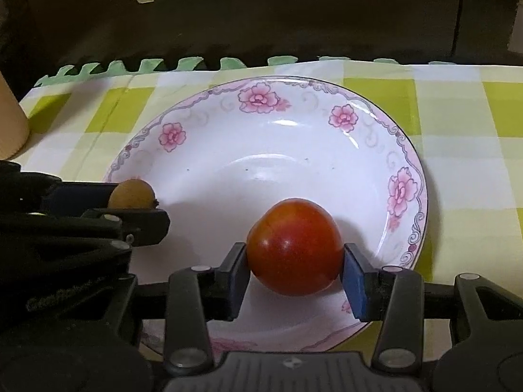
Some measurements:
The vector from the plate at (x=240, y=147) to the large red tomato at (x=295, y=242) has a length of 120mm.
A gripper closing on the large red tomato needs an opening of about 36mm.
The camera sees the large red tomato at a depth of 126mm.
